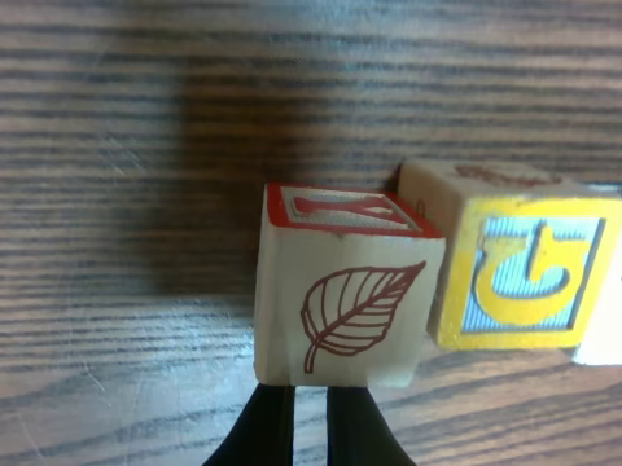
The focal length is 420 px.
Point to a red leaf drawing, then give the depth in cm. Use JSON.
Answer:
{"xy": [342, 300], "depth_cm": 6.9}

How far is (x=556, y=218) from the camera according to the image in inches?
2.76

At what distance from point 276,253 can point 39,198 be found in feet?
0.19

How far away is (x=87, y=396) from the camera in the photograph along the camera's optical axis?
10.7 cm

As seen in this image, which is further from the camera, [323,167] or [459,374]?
[459,374]

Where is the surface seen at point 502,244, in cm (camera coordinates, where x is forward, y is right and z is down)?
(7.1, 3.2, 0.2)

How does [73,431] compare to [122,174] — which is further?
[73,431]

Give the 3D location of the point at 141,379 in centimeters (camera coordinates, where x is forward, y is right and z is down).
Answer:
(10.7, -4.3, 3.8)

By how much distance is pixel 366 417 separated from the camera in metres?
0.07

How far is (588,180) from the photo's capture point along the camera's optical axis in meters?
0.10

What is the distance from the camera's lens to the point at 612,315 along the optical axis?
79 millimetres

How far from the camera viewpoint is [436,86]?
0.09 meters

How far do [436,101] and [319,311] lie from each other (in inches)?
2.10

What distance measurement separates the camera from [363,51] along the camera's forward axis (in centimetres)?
8.5

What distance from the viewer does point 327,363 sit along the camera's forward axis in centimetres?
7.3

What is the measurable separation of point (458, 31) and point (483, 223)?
0.04m

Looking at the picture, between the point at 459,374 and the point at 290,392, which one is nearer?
the point at 290,392

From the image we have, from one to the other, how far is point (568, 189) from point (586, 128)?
1.30 inches
